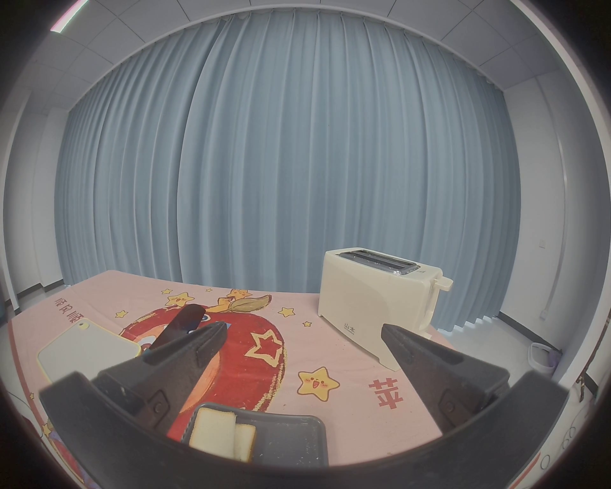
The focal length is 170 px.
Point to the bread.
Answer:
(219, 433)

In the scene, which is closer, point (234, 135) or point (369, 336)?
point (369, 336)

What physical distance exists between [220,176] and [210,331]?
103.0 cm

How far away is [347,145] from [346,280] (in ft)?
2.796

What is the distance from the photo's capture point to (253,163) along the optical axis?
0.865 meters

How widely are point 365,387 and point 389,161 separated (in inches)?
43.16

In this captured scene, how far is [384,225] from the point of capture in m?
0.968

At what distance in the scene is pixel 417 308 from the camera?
201 mm

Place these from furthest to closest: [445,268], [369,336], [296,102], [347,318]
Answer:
[445,268] → [296,102] → [347,318] → [369,336]

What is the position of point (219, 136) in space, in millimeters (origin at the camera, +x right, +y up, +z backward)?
(-515, 654, -816)

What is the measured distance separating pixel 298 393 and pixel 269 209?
33.74 inches

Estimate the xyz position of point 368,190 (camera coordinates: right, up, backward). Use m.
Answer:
(0.386, 0.328, -0.932)

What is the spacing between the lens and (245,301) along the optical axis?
1.392ft

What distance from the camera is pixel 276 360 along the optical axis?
0.796 ft

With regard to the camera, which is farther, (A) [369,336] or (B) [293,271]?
(B) [293,271]

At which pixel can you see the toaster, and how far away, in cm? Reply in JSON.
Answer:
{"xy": [375, 293], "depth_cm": 24.6}

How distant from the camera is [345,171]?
0.875 meters

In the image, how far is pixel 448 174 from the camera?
0.896m

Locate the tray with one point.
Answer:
(290,438)

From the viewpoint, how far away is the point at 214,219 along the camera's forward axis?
91.9 cm
